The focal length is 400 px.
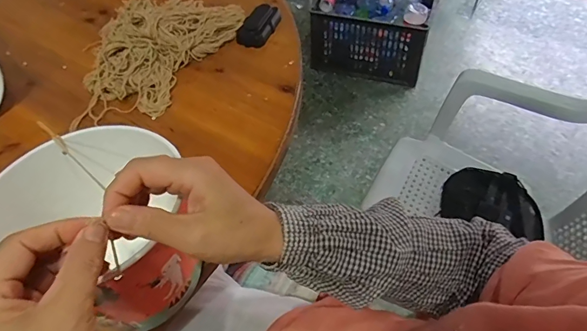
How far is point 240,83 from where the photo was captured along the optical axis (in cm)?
62.6

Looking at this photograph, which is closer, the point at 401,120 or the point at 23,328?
the point at 23,328

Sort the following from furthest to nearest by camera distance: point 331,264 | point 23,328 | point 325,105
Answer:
point 325,105 > point 331,264 > point 23,328

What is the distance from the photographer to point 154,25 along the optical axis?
2.059ft

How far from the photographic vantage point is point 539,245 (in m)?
0.323

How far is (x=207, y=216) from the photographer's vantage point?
0.260 metres

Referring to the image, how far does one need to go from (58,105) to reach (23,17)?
0.276 m

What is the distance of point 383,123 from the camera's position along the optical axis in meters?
1.588

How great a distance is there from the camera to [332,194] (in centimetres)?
141.4

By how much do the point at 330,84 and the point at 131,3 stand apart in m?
1.083

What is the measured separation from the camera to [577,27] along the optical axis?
1.977 m

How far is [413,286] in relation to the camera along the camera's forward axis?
35.2 cm

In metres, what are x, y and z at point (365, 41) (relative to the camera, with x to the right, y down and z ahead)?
(0.300, -0.512, 1.655)

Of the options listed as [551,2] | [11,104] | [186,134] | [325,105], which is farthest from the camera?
[551,2]

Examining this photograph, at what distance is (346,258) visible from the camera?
313 millimetres

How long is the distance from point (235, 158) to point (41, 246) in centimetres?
30.3

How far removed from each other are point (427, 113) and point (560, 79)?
712mm

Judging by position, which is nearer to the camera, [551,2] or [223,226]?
[223,226]

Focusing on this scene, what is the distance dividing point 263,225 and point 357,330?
250 mm

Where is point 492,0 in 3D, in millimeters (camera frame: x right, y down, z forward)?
(1081, -889, 2129)

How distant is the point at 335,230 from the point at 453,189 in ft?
2.249

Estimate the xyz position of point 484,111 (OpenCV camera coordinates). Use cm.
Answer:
(77.1, -21.8, 158.6)
